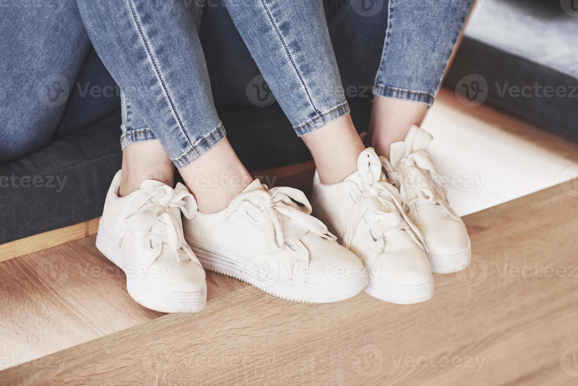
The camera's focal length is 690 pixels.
**Give me the depth of the rubber sole of sneaker seen at <281, 283>. Roughly is fine.**
~0.90 m.

**Please estimate how far the spot at pixel <471, 311> lies from the rubber sole of sneaker seen at <281, 283>. Roughly is fine.**
~0.42 m.

**The spot at pixel <232, 246> or the spot at pixel <471, 311>, farther from camera?**
The spot at pixel <471, 311>.

**How far into the scene is the sneaker toe cap seen at <402, 266>, counting from the camera? Roughly is fine.**
~0.90 m.

**what depth is the spot at pixel <23, 318> at
Roughly is fine.**
~0.87 m.

**The spot at pixel <5, 250> — depth? Roughly is fine.**
~0.97 m.

